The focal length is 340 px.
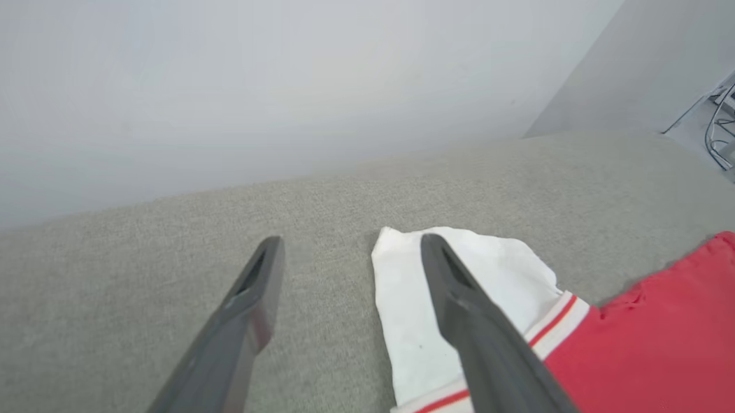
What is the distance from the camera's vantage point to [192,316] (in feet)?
0.71

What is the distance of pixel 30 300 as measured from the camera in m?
0.20

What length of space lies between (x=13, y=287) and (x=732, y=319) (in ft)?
1.99

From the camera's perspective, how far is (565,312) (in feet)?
0.93

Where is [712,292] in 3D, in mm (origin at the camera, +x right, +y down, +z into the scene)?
(355, 89, 353)

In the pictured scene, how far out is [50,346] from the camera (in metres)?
0.19

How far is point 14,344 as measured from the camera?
0.18 m

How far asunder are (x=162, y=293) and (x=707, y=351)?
0.45 meters

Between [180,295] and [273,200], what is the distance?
110 mm

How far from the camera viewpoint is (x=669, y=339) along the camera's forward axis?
0.985 ft

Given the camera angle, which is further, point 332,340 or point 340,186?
point 340,186

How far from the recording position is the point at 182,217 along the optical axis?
26.8 cm

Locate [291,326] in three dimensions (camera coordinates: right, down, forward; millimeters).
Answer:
(-51, 79, 227)

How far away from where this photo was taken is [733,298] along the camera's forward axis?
0.36 m

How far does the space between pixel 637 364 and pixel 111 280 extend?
39.3 cm

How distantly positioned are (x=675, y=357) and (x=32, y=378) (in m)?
0.46

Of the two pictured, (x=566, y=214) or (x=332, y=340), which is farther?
(x=566, y=214)

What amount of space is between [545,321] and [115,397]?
0.29 meters

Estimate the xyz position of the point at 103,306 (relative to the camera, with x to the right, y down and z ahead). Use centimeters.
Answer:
(-16.6, 6.3, 20.8)

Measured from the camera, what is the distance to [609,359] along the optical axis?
0.888 ft

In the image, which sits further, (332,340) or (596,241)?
(596,241)
